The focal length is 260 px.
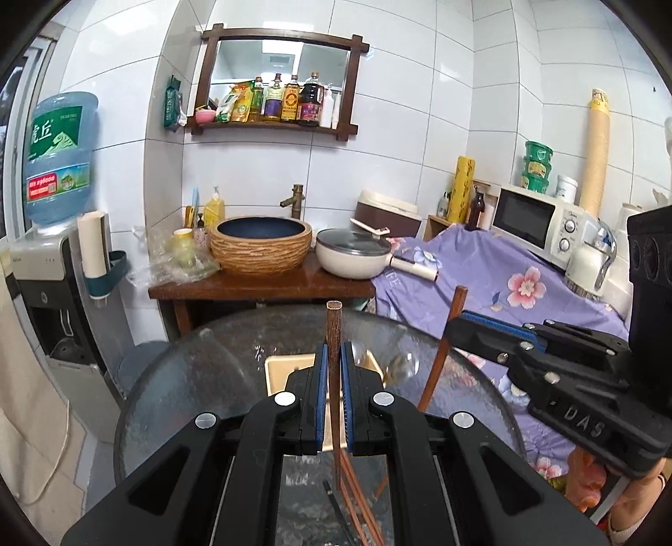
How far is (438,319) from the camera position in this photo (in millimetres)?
855

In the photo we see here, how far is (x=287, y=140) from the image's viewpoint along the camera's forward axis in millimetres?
1016

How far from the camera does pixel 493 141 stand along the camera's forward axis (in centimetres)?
102.0

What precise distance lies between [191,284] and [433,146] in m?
1.323

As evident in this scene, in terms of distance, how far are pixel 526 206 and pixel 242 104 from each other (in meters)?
1.249

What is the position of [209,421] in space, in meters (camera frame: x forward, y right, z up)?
(0.064, -0.039, -0.043)

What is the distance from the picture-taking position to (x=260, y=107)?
33.85 inches

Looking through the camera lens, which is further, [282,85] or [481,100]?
[481,100]

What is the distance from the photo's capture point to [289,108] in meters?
0.880

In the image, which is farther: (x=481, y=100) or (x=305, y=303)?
(x=481, y=100)

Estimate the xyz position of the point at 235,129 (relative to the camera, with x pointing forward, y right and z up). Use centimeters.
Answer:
(93.3, -44.3, 67.4)

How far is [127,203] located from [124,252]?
163 mm

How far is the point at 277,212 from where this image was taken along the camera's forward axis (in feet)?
3.789

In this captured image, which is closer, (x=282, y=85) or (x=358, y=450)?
(x=358, y=450)

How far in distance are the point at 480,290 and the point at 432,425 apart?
965 millimetres

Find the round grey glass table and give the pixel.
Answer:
(177, 391)

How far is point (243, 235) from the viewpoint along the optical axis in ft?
3.271

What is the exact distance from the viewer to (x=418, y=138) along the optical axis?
1.149 meters
